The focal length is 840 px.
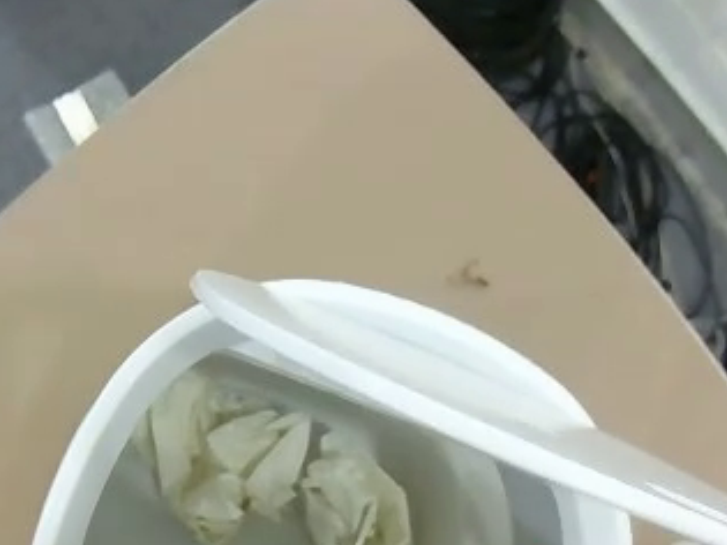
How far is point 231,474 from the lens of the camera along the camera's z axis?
0.265 metres

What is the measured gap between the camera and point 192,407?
25.9cm

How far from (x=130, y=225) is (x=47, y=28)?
3.525ft

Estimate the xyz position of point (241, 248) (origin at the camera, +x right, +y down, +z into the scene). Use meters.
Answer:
(-0.045, -0.010, 0.312)

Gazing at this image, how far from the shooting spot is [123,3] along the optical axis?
4.181 ft

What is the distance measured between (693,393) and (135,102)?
0.906 feet

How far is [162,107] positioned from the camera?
0.315 m

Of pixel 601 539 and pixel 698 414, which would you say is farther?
pixel 698 414

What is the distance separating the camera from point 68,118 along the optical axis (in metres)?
1.186

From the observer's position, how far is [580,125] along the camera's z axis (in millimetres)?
1510

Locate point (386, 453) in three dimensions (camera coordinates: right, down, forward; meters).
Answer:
(0.008, 0.062, 0.284)

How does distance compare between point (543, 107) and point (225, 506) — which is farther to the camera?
point (543, 107)

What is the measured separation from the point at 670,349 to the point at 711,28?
1.180 m

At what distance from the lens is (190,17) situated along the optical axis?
130.8 centimetres

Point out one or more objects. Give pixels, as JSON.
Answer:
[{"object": "white bin", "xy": [91, 525]}]

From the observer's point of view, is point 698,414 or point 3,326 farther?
point 698,414

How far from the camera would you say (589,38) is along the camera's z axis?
5.130 ft

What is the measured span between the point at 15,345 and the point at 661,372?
0.275m
